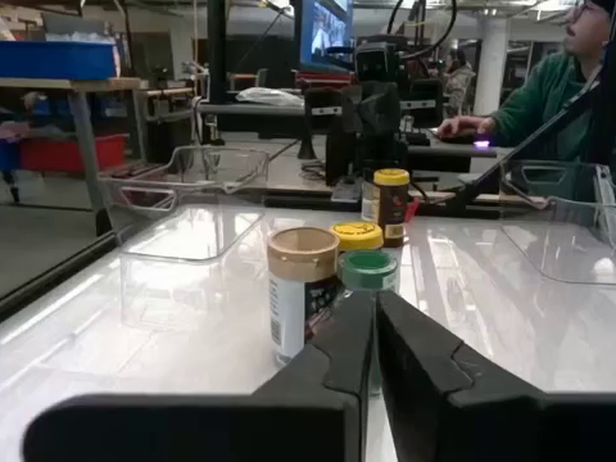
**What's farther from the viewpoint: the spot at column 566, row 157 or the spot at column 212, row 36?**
The spot at column 212, row 36.

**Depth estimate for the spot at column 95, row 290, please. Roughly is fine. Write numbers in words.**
Four hundred ninety-nine millimetres.

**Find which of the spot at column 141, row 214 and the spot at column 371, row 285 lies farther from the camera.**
The spot at column 141, row 214.

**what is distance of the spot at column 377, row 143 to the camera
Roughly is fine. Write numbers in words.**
Seven hundred five millimetres.

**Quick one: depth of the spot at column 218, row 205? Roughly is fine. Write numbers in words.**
Five hundred seventy-six millimetres.

